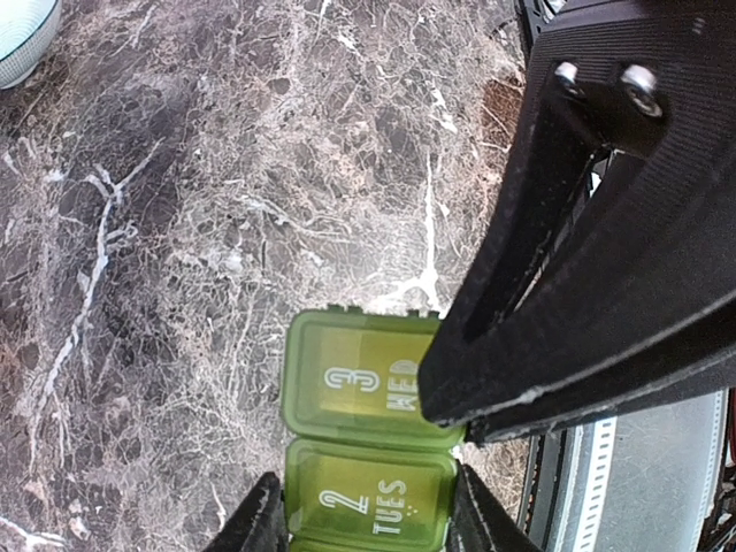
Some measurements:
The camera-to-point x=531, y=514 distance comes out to 28.0 centimetres.
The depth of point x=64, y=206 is 19.8 centimetres.
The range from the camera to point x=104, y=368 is 19.4 centimetres.
